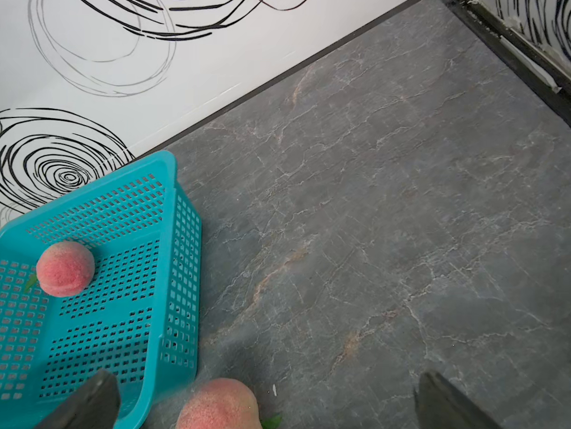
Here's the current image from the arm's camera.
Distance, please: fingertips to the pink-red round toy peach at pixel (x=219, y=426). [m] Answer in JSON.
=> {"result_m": 0.212}
